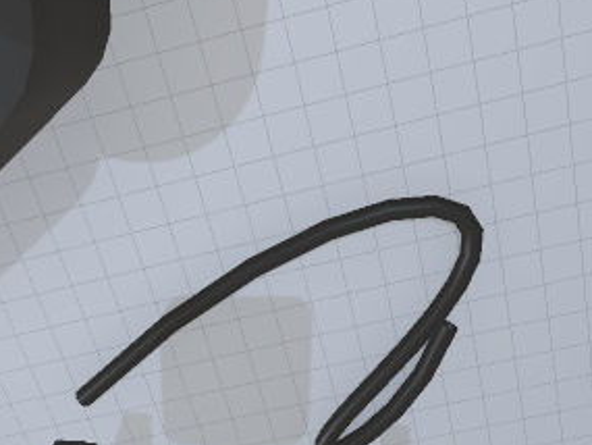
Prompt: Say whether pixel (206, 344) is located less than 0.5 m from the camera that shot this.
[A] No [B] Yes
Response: B

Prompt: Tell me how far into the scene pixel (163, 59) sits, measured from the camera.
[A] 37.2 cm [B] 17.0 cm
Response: B

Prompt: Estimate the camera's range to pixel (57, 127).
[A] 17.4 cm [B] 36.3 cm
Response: A

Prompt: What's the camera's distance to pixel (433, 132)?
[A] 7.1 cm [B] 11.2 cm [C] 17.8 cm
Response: C

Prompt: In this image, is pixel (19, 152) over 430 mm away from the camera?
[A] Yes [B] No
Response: B

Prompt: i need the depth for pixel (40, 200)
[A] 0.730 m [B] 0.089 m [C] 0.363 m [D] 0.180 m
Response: D

